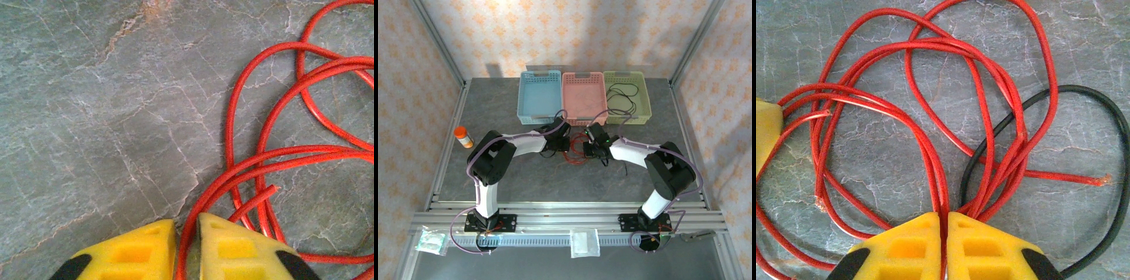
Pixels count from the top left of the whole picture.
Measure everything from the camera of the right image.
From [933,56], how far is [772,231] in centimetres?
12.7

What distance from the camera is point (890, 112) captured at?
111 millimetres

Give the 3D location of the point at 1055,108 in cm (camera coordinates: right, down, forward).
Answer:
(5.0, -1.3, 10.3)

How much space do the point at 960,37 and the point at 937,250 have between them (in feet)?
0.324

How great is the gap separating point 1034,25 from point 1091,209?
89 millimetres

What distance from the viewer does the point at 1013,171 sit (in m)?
0.103

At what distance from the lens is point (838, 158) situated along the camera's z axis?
122mm

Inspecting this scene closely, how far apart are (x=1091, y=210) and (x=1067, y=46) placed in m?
0.078

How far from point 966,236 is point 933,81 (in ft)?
0.251

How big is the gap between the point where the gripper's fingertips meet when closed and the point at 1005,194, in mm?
30

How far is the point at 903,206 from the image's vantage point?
0.115 meters

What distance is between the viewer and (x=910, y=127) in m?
0.109

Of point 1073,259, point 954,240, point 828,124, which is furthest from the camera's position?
point 828,124

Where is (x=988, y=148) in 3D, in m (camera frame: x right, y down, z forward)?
(0.019, 0.005, 0.104)

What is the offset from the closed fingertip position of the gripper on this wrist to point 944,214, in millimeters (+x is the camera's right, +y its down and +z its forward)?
(-1, -4, 1)

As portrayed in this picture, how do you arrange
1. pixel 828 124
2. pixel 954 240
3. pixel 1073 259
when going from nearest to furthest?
1. pixel 954 240
2. pixel 1073 259
3. pixel 828 124

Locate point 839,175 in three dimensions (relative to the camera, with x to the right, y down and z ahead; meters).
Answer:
(-0.057, 0.020, 0.121)

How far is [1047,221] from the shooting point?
0.106 meters

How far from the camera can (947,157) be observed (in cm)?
11.4

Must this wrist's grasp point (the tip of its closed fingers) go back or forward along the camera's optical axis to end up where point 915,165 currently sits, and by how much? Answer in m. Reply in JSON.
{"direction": "forward", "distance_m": 0.022}

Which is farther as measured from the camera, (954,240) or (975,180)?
(975,180)

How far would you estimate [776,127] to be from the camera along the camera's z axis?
11.9 cm

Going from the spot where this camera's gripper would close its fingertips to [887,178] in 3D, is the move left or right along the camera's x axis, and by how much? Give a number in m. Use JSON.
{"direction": "left", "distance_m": 0.030}

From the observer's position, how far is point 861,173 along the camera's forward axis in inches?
4.70

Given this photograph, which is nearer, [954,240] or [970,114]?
[954,240]

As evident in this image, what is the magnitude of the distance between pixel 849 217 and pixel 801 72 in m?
0.085
